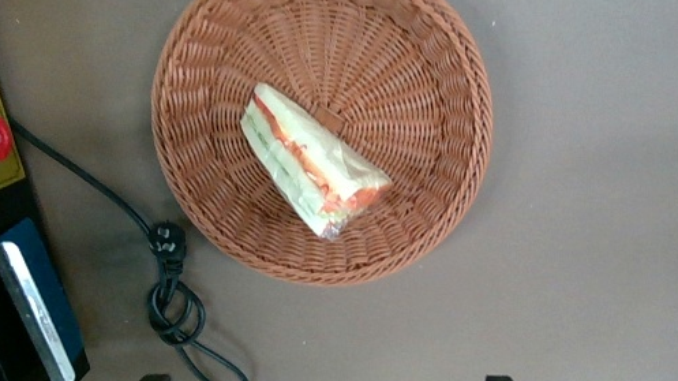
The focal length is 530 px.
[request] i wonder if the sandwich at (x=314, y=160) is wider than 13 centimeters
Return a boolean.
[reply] False
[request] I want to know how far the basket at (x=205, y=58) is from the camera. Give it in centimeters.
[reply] ~46.5 centimeters.
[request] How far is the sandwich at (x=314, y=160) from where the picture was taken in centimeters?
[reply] ~42.6 centimeters.
